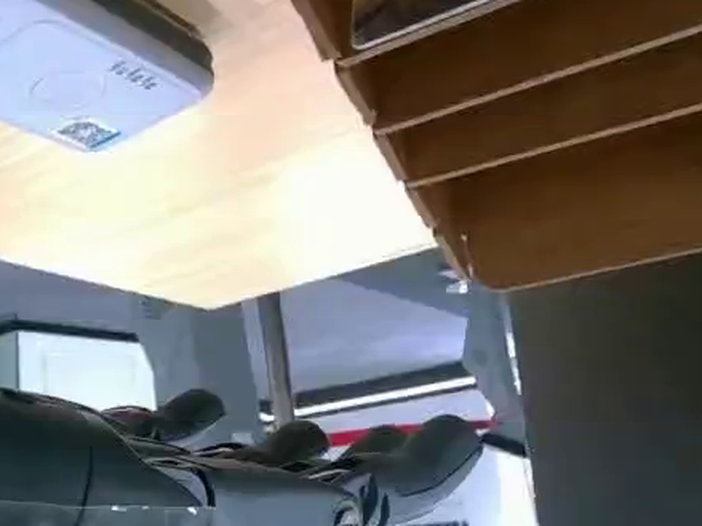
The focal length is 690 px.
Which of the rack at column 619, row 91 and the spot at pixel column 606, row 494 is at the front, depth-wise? the rack at column 619, row 91
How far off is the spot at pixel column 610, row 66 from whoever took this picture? 0.217 m
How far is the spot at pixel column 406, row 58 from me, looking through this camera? 0.215 m
